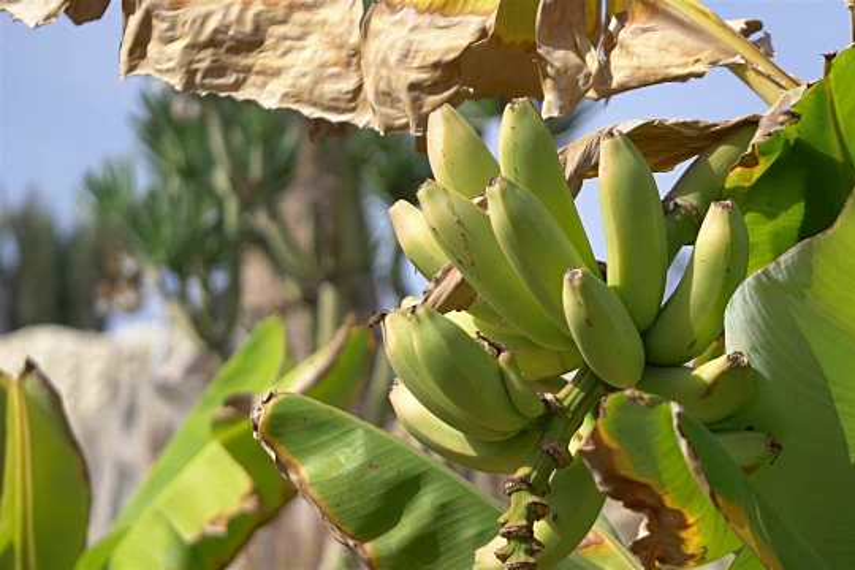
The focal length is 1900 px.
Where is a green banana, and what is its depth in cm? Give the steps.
Location: (632, 228)
Opposite edges: (618, 132), (646, 328)
Size in the image = sqrt((646 - 618)^2 + (328 - 132)^2) = 198 px
Real size: about 13.6 cm
Depth = focal length * real size / size in the image = 1900 * 13.6 / 198 = 130.5 cm
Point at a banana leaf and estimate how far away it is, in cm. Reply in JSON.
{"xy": [822, 144], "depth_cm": 139.3}
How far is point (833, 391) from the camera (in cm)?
128.6
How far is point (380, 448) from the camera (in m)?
1.39
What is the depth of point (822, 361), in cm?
127.8
